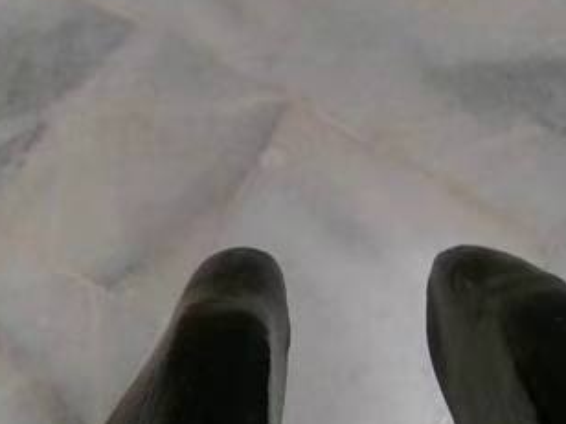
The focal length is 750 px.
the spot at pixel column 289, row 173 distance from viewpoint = 707 mm
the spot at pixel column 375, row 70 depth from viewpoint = 726 mm
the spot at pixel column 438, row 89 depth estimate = 717 mm
